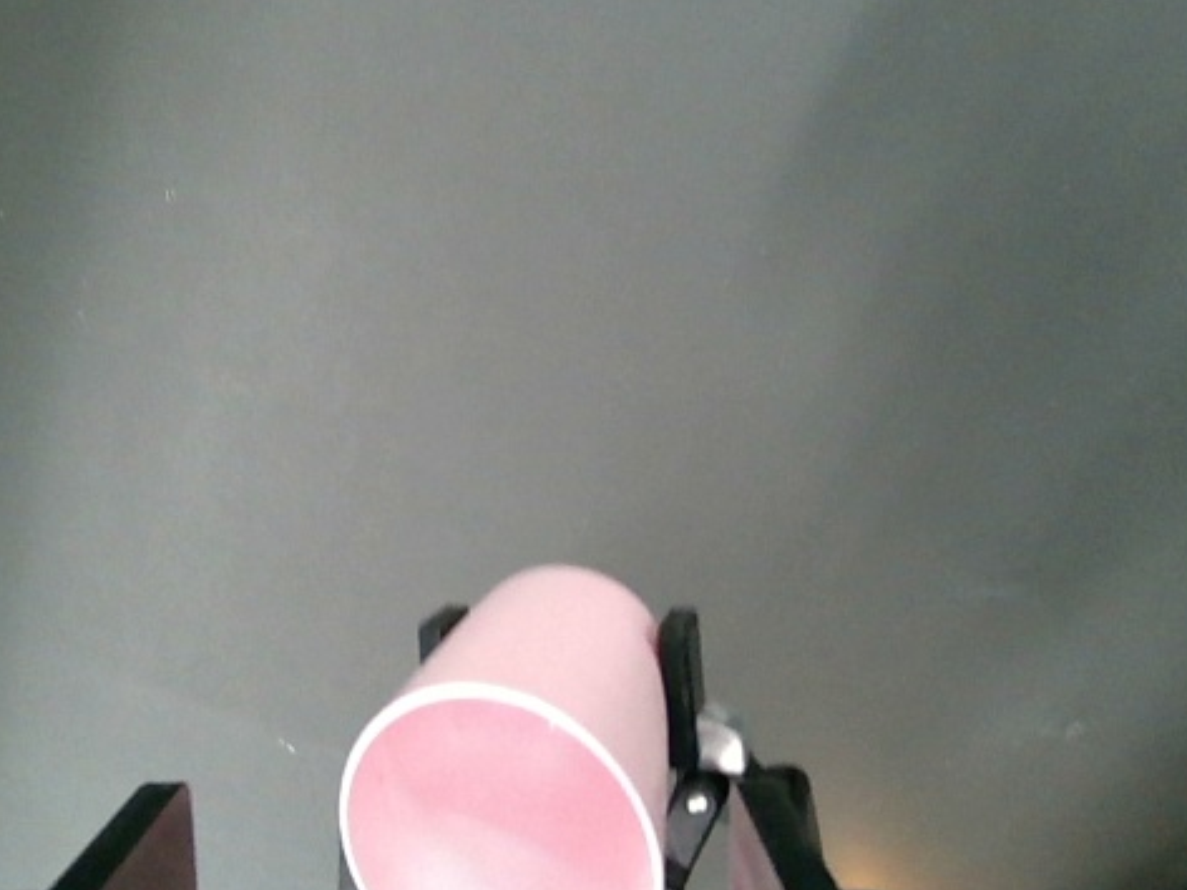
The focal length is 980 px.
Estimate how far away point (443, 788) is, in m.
0.232
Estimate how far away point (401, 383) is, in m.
0.616
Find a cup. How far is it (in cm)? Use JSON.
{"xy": [514, 838], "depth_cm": 23.3}
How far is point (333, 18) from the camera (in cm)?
52.1
